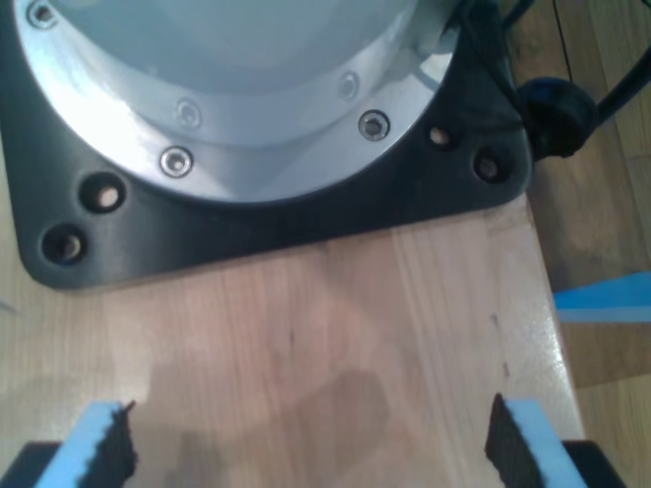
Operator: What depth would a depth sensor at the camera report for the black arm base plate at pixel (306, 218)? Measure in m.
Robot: 0.162
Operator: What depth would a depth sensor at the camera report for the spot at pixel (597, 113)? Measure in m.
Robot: 0.188
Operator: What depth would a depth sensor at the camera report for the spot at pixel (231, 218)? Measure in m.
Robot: 0.161
